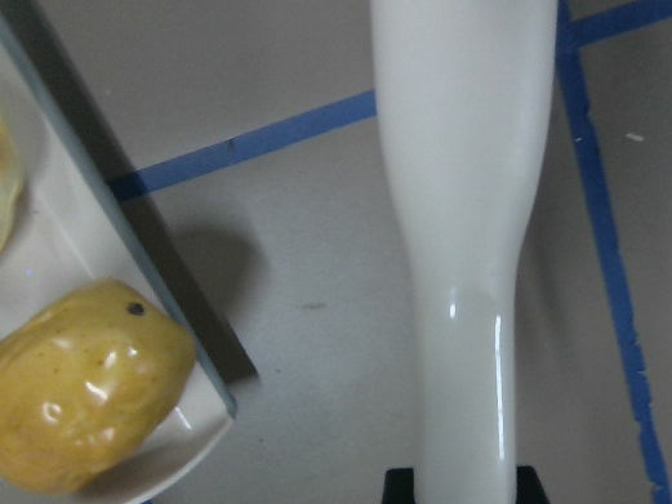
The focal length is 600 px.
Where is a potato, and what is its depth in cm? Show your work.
Position in the image: (96, 371)
Endpoints: (33, 319), (130, 454)
Span in pixels = sqrt((130 - 33)**2 + (454 - 319)**2) = 166 px
True span ~ 5.8 cm
Depth = focal length * true span / span in pixels = 600 * 5.8 / 166 = 21.0 cm
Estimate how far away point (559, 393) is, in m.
0.274
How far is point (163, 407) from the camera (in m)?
0.215
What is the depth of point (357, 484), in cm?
28.3
